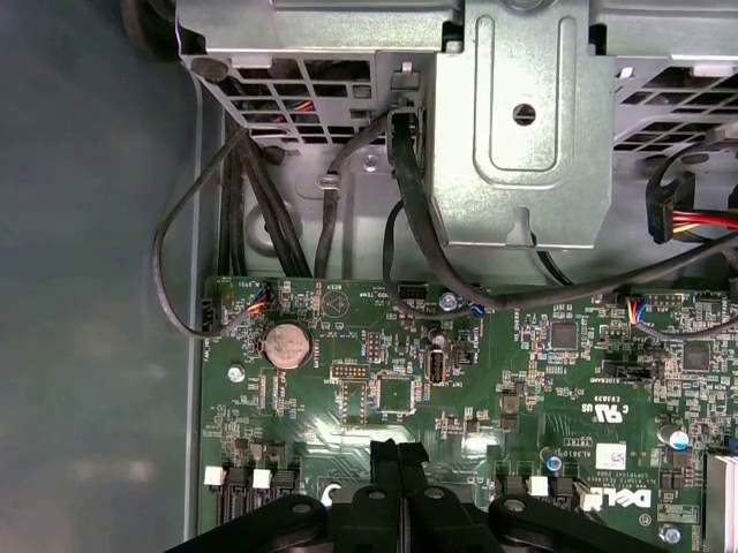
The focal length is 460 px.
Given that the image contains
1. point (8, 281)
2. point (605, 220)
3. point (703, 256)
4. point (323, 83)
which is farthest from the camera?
point (605, 220)

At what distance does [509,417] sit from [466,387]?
2.3 cm

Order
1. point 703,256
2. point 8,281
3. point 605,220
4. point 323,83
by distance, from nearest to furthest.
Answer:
point 8,281 < point 323,83 < point 703,256 < point 605,220

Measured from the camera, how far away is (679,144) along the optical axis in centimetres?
19.5

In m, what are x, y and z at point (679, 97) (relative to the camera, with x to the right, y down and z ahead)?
(0.103, -0.062, 0.150)

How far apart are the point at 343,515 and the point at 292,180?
162 millimetres

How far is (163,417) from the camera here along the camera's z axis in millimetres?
180

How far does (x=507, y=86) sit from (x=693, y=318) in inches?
5.84

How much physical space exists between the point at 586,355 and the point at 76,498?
7.73 inches

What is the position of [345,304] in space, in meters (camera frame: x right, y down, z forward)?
(-0.011, 0.010, 0.205)

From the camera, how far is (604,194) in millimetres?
121

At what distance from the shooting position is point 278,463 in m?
0.204

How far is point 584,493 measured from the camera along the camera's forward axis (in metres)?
0.185

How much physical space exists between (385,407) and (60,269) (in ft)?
0.448

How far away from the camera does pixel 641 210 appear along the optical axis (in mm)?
214

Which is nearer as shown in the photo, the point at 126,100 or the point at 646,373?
the point at 126,100

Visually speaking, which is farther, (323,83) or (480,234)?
(323,83)

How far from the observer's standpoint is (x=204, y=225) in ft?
0.683

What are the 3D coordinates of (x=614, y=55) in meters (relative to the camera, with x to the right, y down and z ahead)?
(0.067, -0.062, 0.123)

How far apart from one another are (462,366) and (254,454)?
0.333 ft

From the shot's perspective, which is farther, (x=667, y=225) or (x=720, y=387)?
(x=720, y=387)

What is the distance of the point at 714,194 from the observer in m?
0.210

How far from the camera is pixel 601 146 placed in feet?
0.398
